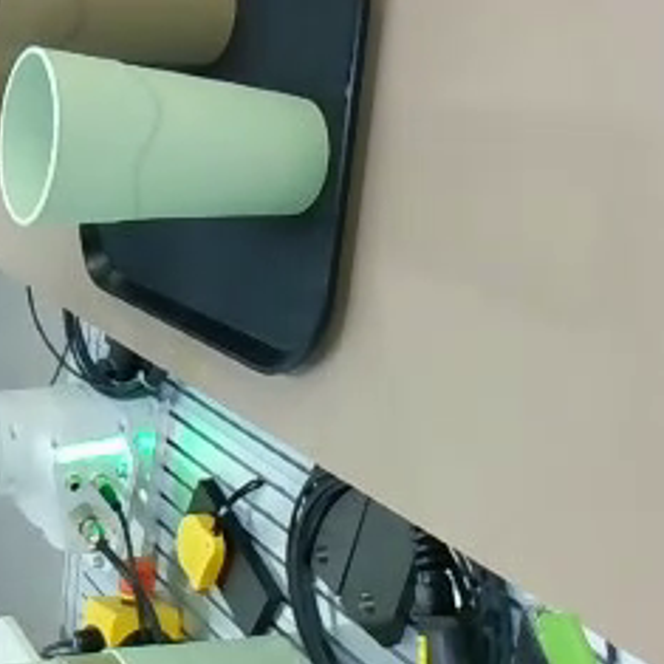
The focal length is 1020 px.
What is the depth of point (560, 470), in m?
0.403
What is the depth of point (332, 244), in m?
0.520
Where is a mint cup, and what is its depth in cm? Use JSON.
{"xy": [103, 139], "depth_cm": 45.8}
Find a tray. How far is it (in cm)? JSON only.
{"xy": [247, 286], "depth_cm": 61.2}
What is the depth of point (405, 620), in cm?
69.9
